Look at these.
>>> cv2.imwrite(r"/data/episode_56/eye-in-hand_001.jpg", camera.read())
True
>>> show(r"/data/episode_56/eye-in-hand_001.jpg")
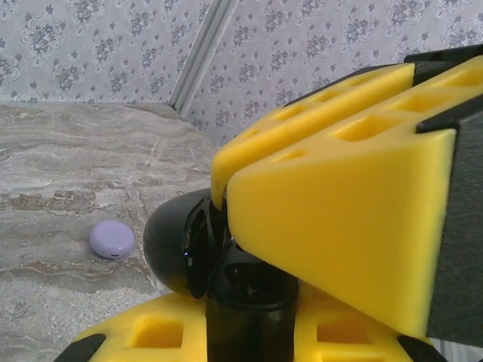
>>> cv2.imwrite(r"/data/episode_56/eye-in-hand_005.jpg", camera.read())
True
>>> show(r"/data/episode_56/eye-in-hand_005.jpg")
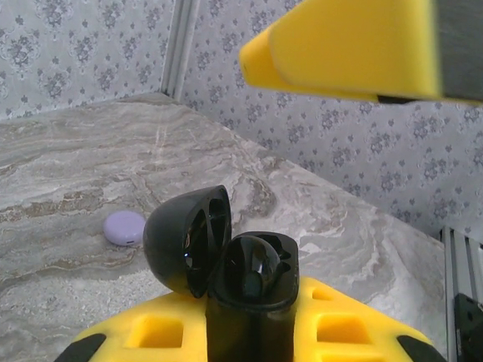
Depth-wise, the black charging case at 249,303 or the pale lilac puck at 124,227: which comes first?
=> black charging case
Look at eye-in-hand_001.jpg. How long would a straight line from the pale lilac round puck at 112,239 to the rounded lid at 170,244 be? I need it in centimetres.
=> 33.3
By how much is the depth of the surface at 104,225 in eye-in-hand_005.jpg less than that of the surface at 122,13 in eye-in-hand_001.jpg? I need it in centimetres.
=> 21.8
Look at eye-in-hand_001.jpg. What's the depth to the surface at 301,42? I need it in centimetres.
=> 70.7
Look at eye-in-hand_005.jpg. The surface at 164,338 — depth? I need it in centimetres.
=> 6.9
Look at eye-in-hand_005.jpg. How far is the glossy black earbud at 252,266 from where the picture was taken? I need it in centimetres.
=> 6.9
